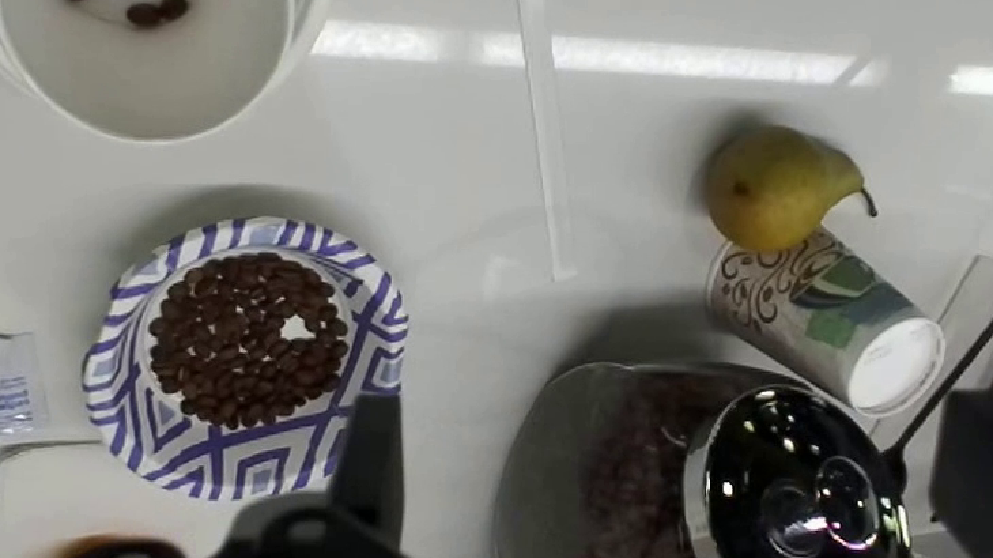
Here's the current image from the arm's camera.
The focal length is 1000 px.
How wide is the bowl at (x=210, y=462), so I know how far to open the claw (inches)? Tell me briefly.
The estimated width of the bowl at (x=210, y=462) is 5.6 in.
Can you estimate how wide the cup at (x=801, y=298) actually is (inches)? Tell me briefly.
The cup at (x=801, y=298) has a width of 2.7 in.
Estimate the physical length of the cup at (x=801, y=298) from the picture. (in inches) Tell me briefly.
End to end, the cup at (x=801, y=298) spans about 5.2 in.
